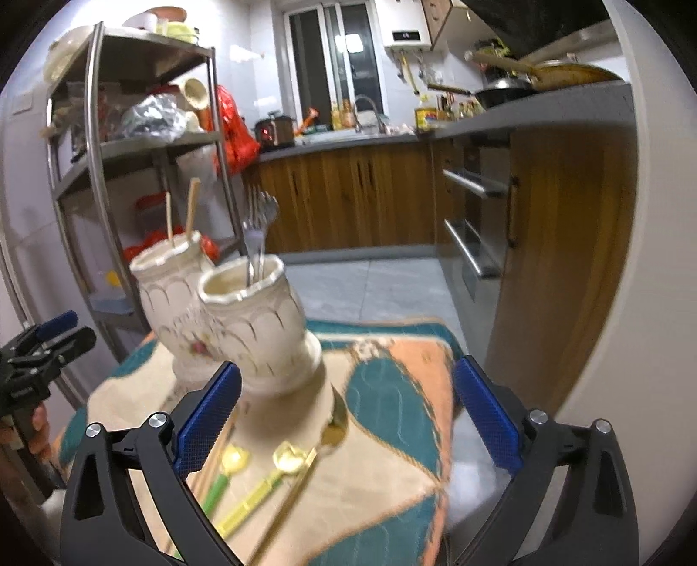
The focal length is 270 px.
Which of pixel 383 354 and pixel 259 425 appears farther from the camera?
pixel 383 354

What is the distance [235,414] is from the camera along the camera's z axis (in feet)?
0.735

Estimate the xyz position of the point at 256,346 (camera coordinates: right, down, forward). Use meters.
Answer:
(-0.072, 0.046, 0.199)

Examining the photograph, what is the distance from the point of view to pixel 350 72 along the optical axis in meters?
1.690

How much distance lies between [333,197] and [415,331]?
4.656 ft

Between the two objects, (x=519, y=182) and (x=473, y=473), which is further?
(x=473, y=473)

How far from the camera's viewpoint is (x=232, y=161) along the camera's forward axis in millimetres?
1275

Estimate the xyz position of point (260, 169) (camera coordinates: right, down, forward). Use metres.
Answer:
(-0.564, -0.755, 1.534)

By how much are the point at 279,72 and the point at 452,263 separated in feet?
6.260

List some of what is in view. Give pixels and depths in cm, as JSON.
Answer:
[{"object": "cloth-covered table", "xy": [391, 392], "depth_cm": 23.1}]

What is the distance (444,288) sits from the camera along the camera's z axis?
4.416 feet

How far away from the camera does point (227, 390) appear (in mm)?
92

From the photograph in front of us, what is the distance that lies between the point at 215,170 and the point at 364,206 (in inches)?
34.96

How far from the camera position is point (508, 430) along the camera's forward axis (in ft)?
0.198

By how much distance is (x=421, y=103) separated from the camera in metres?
1.602

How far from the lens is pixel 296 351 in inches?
9.11

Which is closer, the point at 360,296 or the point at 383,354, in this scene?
the point at 383,354

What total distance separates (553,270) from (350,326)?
32.4 cm
